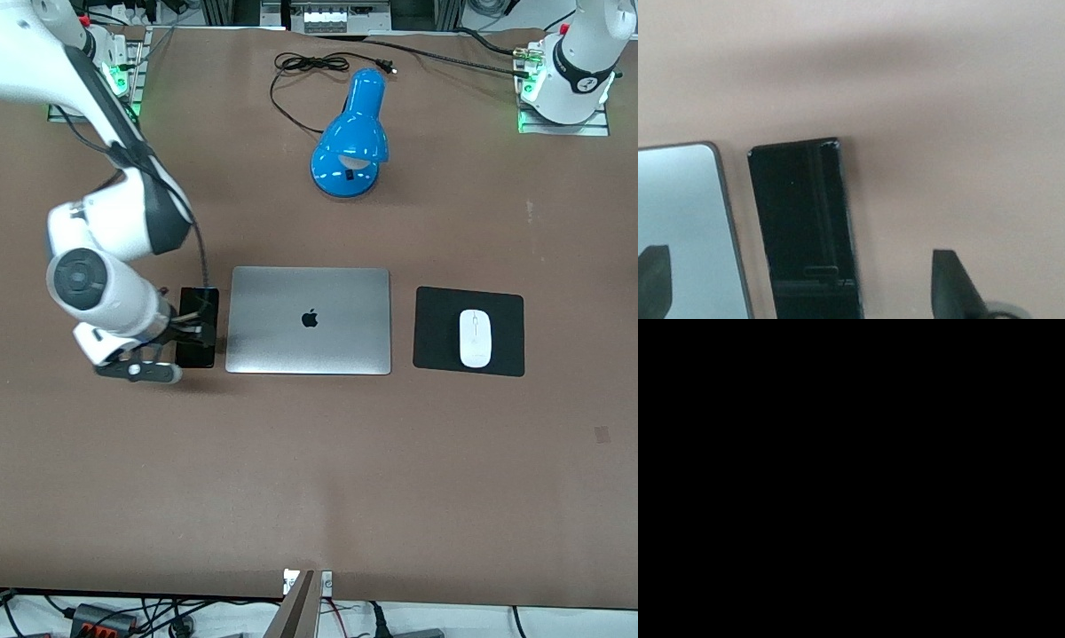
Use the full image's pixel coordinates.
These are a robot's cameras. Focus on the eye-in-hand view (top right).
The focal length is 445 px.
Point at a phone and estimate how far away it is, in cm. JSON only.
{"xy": [798, 302], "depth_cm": 35.1}
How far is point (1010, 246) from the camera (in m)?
0.336
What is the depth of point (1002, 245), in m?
0.336
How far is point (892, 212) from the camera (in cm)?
33.9
